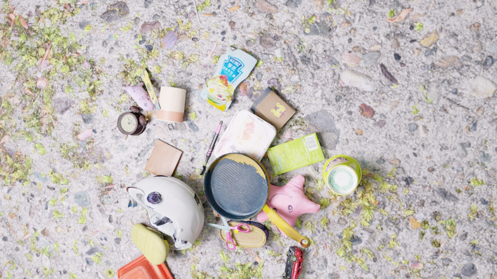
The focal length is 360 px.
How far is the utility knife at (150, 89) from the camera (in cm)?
113.5
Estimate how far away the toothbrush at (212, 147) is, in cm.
113.0
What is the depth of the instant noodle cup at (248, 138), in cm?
107.6
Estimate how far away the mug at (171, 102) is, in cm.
113.0
